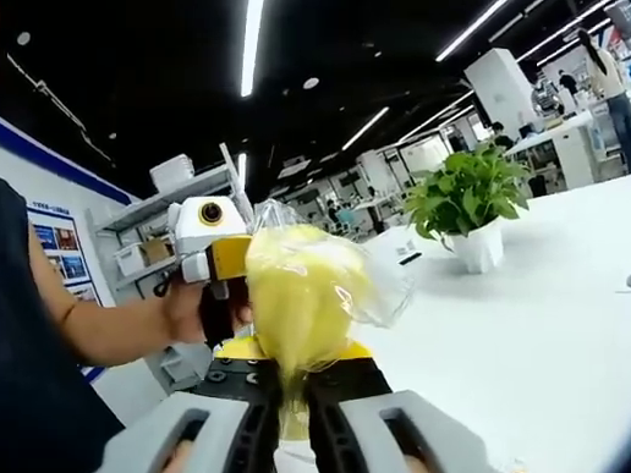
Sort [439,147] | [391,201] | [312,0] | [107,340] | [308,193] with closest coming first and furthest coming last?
[107,340], [312,0], [439,147], [391,201], [308,193]

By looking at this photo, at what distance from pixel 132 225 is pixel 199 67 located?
1795 mm

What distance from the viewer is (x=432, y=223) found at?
626 millimetres

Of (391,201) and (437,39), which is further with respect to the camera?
(391,201)

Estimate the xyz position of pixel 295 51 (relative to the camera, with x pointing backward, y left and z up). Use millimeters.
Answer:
(-2298, 182, 2021)

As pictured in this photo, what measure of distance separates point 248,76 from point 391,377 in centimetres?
275.1

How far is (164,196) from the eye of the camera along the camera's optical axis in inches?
76.40

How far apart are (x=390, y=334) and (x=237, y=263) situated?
50.8 centimetres

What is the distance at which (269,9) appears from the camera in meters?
1.54

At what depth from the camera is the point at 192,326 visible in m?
0.26

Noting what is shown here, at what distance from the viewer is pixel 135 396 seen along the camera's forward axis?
1.37 metres

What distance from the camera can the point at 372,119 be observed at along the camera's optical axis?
485.6 cm

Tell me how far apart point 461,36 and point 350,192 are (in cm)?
430.4

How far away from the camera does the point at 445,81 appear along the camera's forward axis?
415.1cm

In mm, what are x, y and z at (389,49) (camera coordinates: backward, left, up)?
(-2772, -1092, 2549)

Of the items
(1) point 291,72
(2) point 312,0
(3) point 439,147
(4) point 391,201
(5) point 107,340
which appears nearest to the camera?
(5) point 107,340

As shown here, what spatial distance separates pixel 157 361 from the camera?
1935mm

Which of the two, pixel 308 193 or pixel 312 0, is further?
pixel 308 193

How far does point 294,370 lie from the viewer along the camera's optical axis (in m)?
0.08

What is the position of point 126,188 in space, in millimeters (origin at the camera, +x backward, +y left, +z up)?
(-2869, 2642, 636)

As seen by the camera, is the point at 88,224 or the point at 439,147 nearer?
the point at 88,224

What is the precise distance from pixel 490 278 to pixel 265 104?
3.43 meters

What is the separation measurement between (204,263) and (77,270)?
216.2 cm
